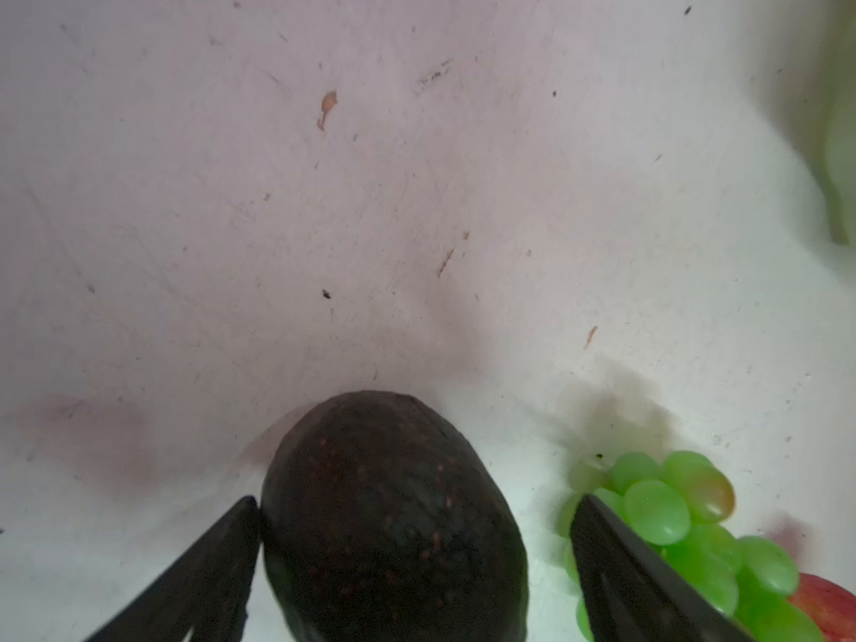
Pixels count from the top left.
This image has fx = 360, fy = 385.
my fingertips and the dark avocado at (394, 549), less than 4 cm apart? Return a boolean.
True

